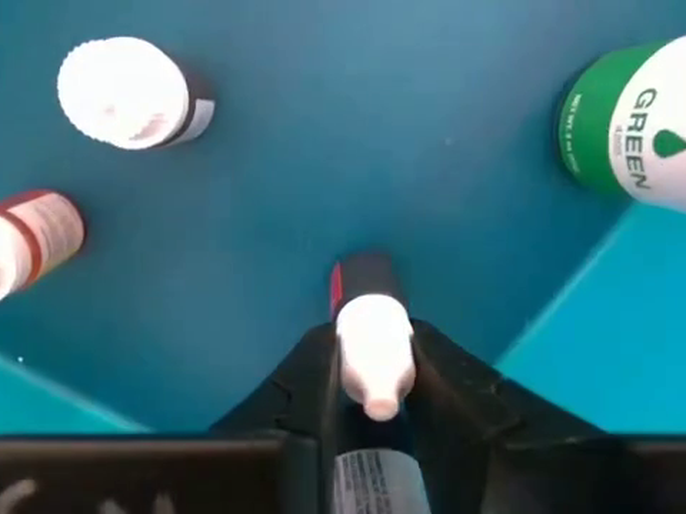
(1) is the camera less than 7 cm away from the white cap near (375, 350)
(Y/N)
Solution: N.
(2) Give the depth of the spot at pixel (125, 124) relative to the camera. (Unit: centimeters) Number only.
Solution: 6.8
(3) Distance, the spot at pixel (186, 306) to the white cap near (375, 350)? (Unit: centimeters) Number only.
Solution: 5.5
(4) Quick one: the spot at pixel (349, 354) nearer the lens than the spot at pixel (186, 306)? (Y/N)
Solution: Y.
